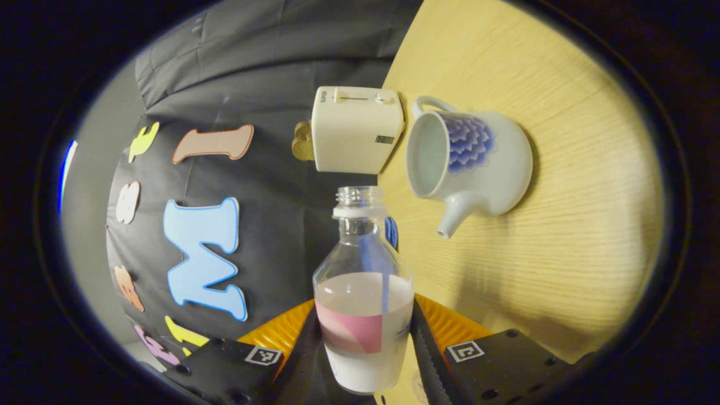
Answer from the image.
> please estimate depth for point <304, 94>
Measure in centimeters. Roughly is fine. Spell it out.
fifty-five centimetres
> Depth-wise, which is further back, point <292, 205> or point <347, 201>?
point <292, 205>
> Along the viewing direction, how far away is point <187, 207>? Measure in centimeters. Roughly is fine. Spell it out.
forty-four centimetres
> How far is point <242, 254> from where the picture was taken? Measure in centimeters. Roughly is fine. Spell it out.
forty-five centimetres
> Could you estimate how far point <212, 187> is from the camera? Measure in centimeters. Roughly is fine. Spell it out.
forty-seven centimetres
